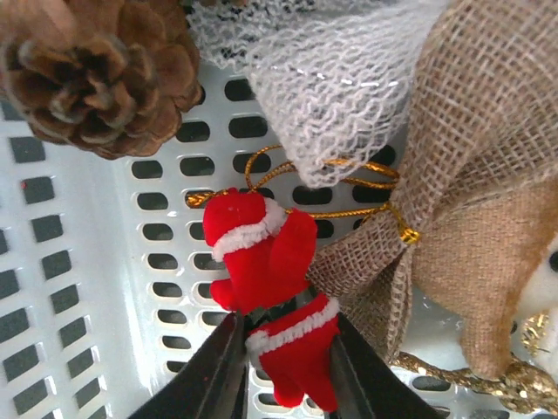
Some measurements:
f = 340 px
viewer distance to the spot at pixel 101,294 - 10.4 centimetres
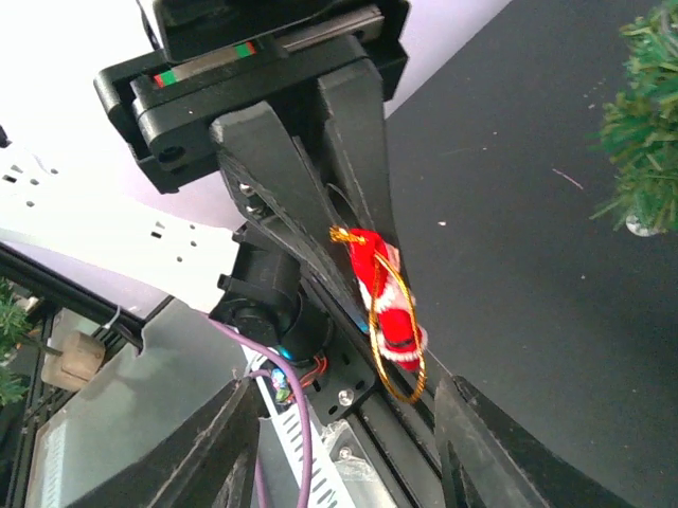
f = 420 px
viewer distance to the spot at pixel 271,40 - 12.0 centimetres
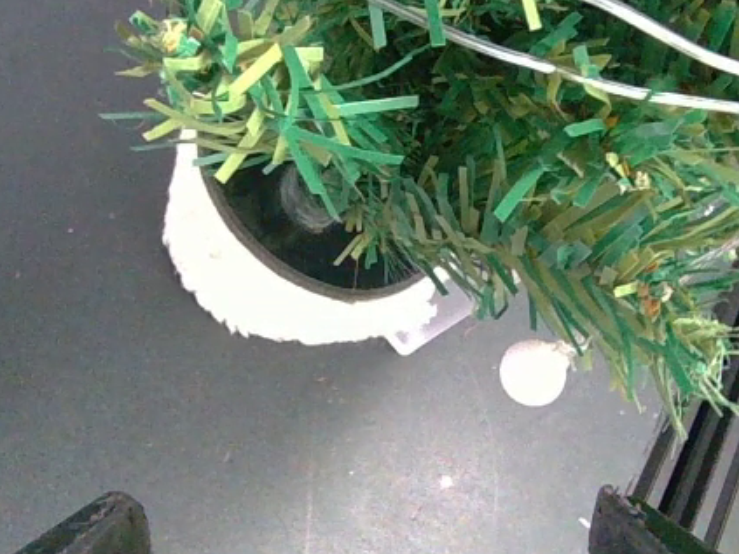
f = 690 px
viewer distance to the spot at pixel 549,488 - 31.7 centimetres
